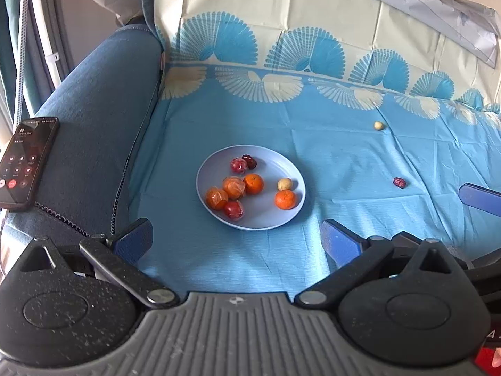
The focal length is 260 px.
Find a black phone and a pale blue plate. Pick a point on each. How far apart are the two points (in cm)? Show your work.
Black phone: at (29, 134), depth ≈ 27.6 cm
Pale blue plate: at (262, 214), depth ≈ 42.5 cm
Offset in the image plane ≈ 35.9 cm
Depth offset = 42.5 - 27.6 = 14.9 cm
Distance = √(offset in the image plane² + depth offset²) = √(35.9² + 14.9²) = 38.9 cm
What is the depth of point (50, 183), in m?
0.25
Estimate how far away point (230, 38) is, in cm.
68.8
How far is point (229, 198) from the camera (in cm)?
43.4
